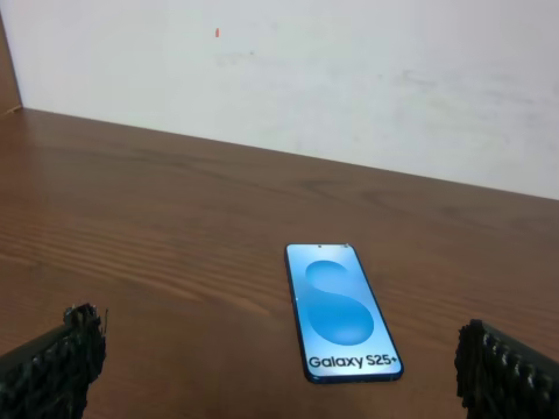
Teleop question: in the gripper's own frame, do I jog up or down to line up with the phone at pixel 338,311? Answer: down
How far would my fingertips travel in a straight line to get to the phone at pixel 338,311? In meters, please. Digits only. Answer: 0.238
